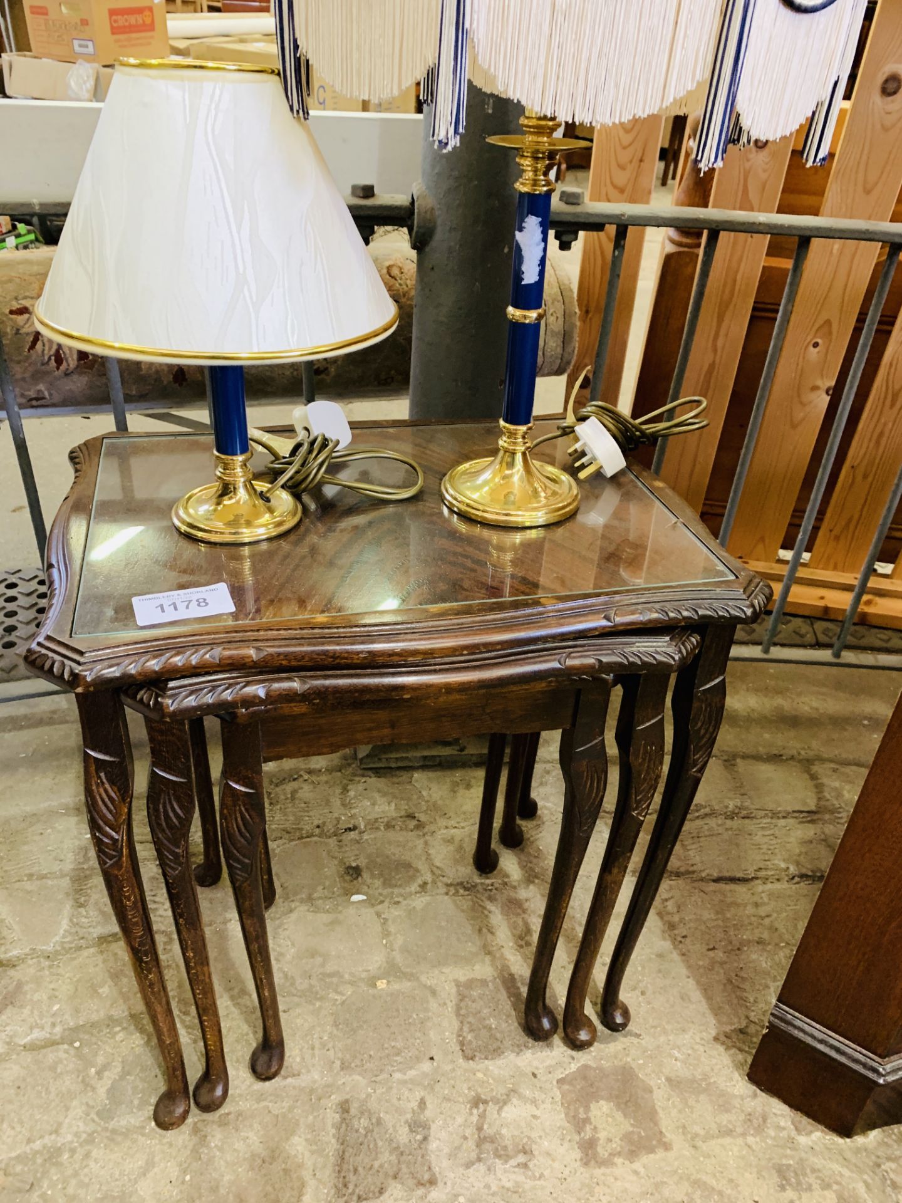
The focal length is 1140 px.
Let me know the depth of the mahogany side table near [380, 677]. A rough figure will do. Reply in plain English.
The mahogany side table near [380, 677] sits 82 cm from the camera.
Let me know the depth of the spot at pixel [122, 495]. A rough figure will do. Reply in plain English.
The spot at pixel [122, 495] sits 96 cm from the camera.
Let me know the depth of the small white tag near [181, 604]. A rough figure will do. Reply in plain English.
The small white tag near [181, 604] sits 83 cm from the camera.
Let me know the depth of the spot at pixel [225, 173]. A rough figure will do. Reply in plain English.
The spot at pixel [225, 173] sits 76 cm from the camera.
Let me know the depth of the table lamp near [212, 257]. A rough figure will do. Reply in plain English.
The table lamp near [212, 257] sits 76 cm from the camera.
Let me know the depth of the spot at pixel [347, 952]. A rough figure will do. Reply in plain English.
The spot at pixel [347, 952] sits 119 cm from the camera.
